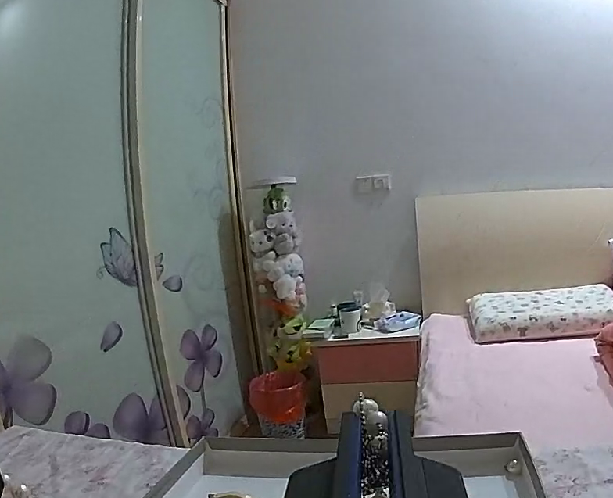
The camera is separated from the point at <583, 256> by 2.0 meters.
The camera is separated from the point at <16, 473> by 0.5 meters.
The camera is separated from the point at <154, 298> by 1.7 meters.
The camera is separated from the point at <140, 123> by 1.6 meters.
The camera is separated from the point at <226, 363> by 2.2 meters.
